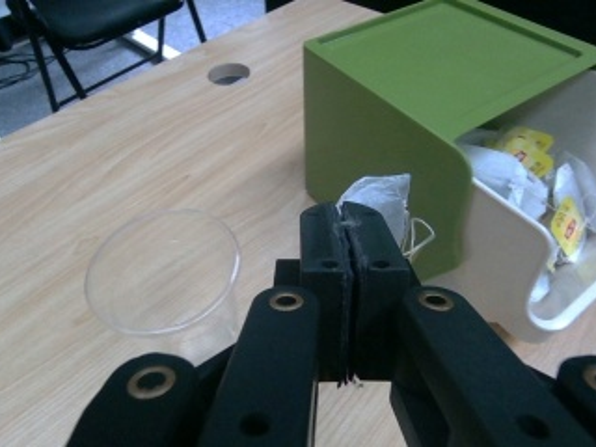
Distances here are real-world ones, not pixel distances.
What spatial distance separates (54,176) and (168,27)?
173.9cm

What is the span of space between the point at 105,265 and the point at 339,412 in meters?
0.152

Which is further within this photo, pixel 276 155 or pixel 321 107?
pixel 276 155

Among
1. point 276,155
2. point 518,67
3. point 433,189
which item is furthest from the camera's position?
point 276,155

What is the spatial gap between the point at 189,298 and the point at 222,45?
14.46 inches

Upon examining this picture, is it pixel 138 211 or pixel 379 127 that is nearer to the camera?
pixel 379 127

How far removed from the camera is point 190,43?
5.616ft

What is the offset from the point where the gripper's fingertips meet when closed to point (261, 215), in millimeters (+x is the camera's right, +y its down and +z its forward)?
(-39, -14, 215)

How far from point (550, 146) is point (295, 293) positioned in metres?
0.254

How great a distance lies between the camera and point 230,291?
0.178 meters

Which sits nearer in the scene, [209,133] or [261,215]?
[261,215]

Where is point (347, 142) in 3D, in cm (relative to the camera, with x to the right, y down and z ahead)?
(3.1, -5.0, 25.2)

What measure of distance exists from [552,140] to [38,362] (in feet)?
1.177

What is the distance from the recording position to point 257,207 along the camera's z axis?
33.3 cm

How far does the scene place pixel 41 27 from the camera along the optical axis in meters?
0.948

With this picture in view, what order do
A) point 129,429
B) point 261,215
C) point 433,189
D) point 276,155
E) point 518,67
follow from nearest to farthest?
point 129,429 → point 433,189 → point 518,67 → point 261,215 → point 276,155

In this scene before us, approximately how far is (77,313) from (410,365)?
26.7cm

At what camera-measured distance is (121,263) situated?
0.676 ft

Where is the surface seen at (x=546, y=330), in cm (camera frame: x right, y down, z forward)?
(12.3, 5.3, 19.8)

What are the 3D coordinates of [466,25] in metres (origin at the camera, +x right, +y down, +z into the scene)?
(0.112, -0.132, 0.267)

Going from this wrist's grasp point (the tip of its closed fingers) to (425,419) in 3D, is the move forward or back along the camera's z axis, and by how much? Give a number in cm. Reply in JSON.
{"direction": "back", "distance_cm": 4.6}

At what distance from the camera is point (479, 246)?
0.200 metres

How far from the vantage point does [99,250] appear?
19.2 centimetres

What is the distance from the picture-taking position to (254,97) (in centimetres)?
43.9

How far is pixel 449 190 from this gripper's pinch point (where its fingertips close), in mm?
104

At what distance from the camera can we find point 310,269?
3.18 inches

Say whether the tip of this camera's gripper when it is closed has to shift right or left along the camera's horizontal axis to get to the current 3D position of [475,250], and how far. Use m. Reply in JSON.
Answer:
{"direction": "right", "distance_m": 0.079}
